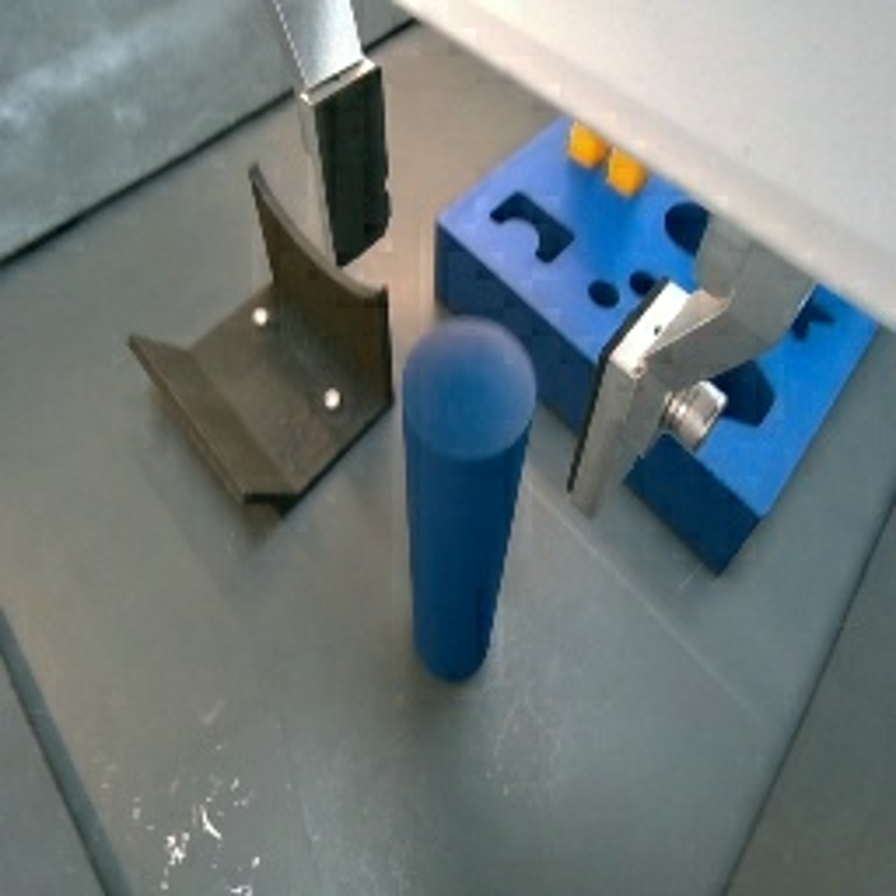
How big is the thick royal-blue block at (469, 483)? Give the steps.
Physical span ≈ 14.5 cm
Edges: (469, 320), (469, 673)
Apparent span = 673 − 320 = 353 px
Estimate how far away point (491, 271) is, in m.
0.332
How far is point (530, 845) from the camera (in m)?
0.243
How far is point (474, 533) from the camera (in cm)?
18.0
